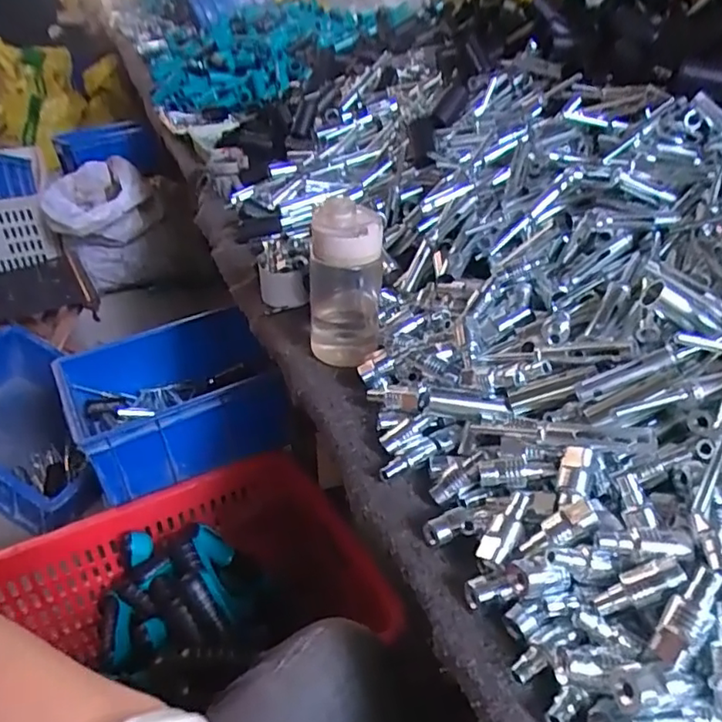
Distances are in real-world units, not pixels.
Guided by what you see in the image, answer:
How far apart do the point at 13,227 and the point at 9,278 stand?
643mm

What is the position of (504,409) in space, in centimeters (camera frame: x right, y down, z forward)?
(11.6, 4.0, 47.3)

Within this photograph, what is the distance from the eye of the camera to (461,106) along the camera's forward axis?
0.833m

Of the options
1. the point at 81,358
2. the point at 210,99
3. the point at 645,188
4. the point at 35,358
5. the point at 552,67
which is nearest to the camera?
the point at 645,188

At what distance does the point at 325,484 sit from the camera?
1.063 meters

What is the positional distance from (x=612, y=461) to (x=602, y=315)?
12.6 cm

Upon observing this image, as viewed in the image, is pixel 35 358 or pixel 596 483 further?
pixel 35 358

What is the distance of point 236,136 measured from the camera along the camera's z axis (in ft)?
3.859

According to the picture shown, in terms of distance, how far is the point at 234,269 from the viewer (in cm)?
82.0

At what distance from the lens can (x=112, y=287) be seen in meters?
2.153

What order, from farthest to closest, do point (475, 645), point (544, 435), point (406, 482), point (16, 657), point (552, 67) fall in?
point (552, 67), point (406, 482), point (544, 435), point (475, 645), point (16, 657)

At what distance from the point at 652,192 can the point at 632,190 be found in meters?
0.020

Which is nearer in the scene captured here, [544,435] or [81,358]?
[544,435]

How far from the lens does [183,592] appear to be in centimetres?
72.2

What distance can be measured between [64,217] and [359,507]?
5.746 ft

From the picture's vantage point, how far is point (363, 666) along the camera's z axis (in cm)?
50.0

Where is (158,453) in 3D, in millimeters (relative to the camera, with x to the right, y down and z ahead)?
(-306, 139, 881)

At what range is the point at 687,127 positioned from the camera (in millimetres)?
603

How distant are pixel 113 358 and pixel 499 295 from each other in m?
0.822

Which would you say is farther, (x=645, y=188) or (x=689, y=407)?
(x=645, y=188)

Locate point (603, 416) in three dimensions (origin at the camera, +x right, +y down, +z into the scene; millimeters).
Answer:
(172, 39, 414)

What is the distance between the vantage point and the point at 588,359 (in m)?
0.455

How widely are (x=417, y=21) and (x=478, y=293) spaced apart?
2.697ft
